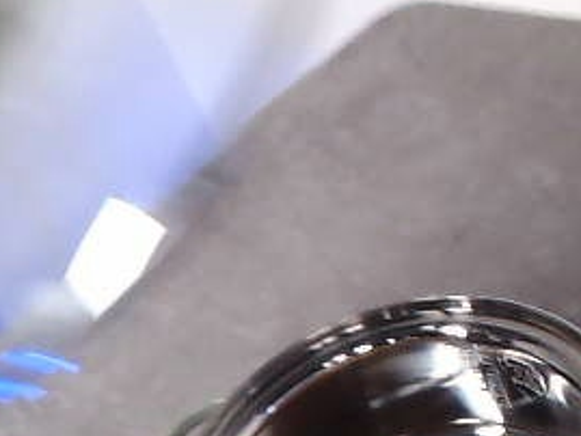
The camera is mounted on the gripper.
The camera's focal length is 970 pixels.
Estimate depth: the surface at (312, 292).
=> 785 millimeters
Tell me how far into the scene the surface at (122, 417) sits, measured from the camera.
=> 758 millimeters
Which sits in front relative to the camera, the surface at (227, 370) or the surface at (154, 145)?
=> the surface at (227, 370)
Tell me the distance between the surface at (456, 216) and the surface at (227, 370).
=> 222 millimeters
Quick one: depth of the surface at (281, 406)?
=> 509 millimeters
Which is closer to where the photo was taken from, the surface at (456, 216) or the surface at (178, 70)?
=> the surface at (456, 216)
How much is the distance from the surface at (312, 292) to the surface at (154, 145)?
=> 1011 millimeters
